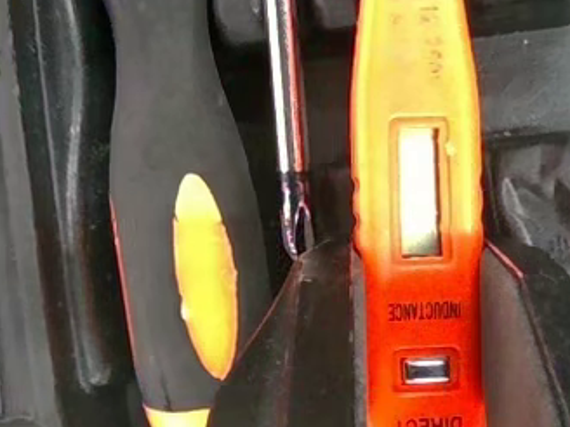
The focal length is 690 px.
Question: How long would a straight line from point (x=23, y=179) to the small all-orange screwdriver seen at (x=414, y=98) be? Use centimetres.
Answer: That's roughly 6.1 centimeters.

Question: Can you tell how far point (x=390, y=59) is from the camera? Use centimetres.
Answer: 9.2 centimeters.

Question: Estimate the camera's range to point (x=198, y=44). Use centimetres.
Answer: Point (x=198, y=44) sits about 10.9 centimeters away.

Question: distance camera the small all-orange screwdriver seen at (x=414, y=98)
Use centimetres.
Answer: The depth is 9.1 centimeters.

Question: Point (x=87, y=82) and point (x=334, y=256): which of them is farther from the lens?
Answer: I think point (x=87, y=82).

